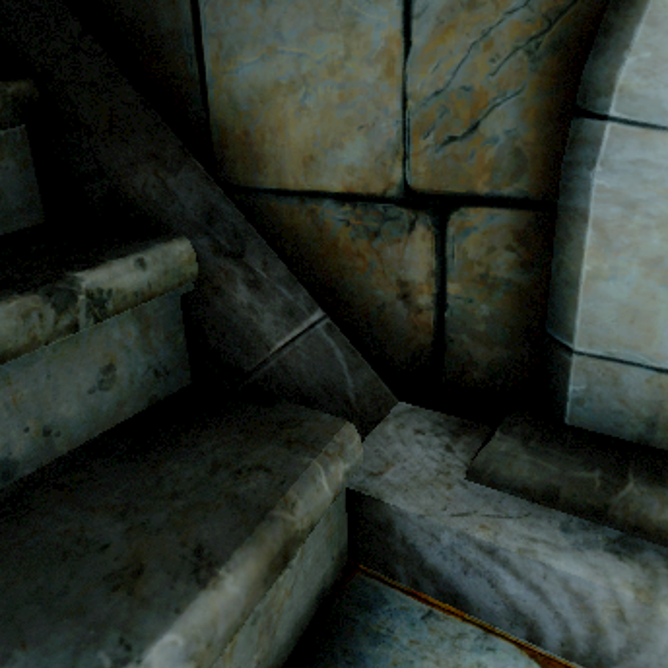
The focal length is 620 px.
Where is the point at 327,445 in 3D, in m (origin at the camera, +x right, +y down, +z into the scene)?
(-0.01, 0.16, 0.94)

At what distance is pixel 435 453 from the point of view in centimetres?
108

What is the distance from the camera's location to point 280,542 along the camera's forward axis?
0.80 meters

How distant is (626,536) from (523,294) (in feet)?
1.29

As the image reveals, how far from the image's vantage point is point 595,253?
95 centimetres

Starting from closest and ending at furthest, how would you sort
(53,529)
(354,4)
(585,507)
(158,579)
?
1. (158,579)
2. (53,529)
3. (585,507)
4. (354,4)

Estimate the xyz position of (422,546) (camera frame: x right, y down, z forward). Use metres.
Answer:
(0.13, 0.32, 0.98)

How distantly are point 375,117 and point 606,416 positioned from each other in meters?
0.63

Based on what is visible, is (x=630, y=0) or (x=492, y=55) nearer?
(x=630, y=0)

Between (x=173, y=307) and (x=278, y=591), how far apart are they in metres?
0.47

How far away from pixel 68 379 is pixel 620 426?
0.86 meters

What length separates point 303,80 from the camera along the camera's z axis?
44.4 inches

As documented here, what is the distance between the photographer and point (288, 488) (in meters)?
0.85

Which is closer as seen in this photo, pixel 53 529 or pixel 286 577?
pixel 53 529

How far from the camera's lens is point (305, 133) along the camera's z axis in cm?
117

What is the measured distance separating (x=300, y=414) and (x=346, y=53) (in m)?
0.63

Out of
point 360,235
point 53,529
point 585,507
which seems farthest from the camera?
point 360,235

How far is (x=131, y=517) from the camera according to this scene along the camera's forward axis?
31.4 inches

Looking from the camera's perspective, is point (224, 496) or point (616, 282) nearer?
point (224, 496)

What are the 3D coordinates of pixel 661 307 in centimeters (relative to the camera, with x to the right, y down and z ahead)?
(46, -4, 94)

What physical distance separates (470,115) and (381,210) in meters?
0.24

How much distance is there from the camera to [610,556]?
2.89 ft

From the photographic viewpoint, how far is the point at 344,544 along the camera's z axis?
1.05 m
